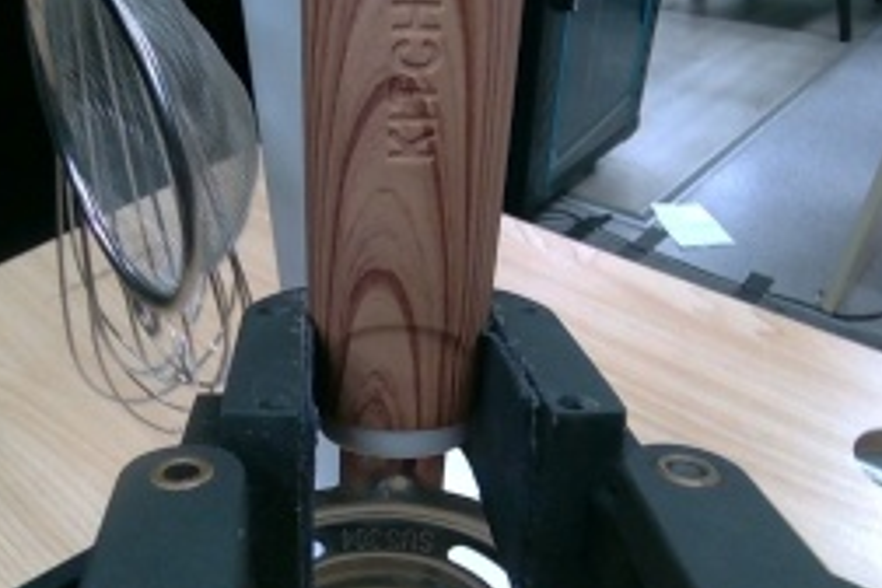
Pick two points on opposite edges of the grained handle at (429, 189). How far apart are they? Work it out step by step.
Actual size ≈ 2.3 cm
Opposite edges: (306, 189), (502, 189)
Size in the image = 502 - 306 = 196 px
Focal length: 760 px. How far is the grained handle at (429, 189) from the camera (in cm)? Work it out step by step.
Distance = focal length * actual size / size in the image = 760 * 2.3 / 196 = 8.9 cm
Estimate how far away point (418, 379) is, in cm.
9.4
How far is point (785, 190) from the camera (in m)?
1.896
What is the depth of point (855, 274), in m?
1.496
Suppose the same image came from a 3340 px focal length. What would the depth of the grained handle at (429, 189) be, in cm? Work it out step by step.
Distance = focal length * actual size / size in the image = 3340 * 2.3 / 196 = 39.2 cm
